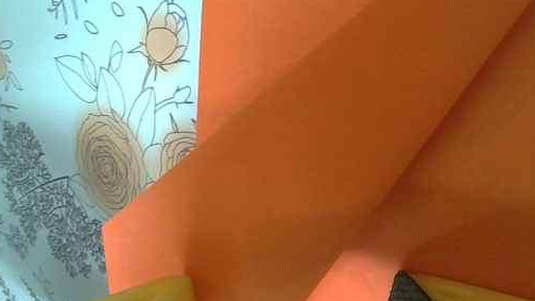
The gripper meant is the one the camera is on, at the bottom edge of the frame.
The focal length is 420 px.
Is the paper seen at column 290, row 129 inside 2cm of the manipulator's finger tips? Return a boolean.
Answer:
false
